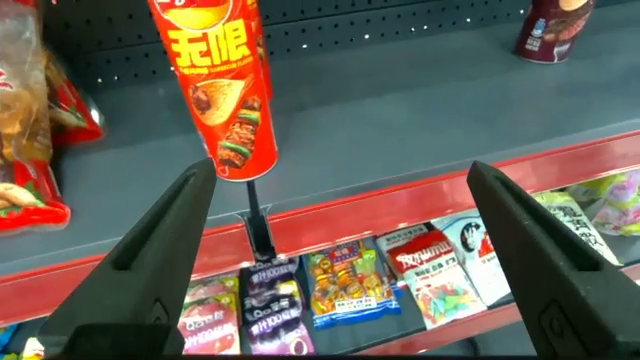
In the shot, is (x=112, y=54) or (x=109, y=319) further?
(x=112, y=54)

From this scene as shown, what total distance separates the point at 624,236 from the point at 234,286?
856 millimetres

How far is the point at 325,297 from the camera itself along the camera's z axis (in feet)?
2.03

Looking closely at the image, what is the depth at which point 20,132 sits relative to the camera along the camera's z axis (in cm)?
30.0

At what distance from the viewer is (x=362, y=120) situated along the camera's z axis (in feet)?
1.20

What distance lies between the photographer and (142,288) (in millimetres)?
73

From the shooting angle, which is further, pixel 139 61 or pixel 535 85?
pixel 139 61

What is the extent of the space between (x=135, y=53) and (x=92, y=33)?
0.05 metres

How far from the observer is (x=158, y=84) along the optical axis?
46.4 cm

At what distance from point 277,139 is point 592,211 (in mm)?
783

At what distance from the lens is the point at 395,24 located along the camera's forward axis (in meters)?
0.50

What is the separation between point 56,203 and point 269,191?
0.19 meters

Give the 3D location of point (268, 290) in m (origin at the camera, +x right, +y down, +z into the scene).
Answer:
(-0.100, 0.210, 0.656)

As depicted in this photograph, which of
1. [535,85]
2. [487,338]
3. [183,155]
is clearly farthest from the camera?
[487,338]

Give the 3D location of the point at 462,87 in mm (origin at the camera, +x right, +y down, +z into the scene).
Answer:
(179, -122, 404)

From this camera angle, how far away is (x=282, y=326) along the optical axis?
60.7 centimetres

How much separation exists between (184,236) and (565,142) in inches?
14.13

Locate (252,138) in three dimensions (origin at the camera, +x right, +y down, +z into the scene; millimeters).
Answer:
(-56, -40, 280)

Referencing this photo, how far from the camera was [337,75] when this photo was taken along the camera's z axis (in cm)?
44.9

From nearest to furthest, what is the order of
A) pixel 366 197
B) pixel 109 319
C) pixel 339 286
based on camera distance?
pixel 109 319
pixel 366 197
pixel 339 286

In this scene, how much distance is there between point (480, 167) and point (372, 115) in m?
0.26

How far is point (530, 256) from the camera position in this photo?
0.09m

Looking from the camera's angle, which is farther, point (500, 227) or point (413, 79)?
point (413, 79)
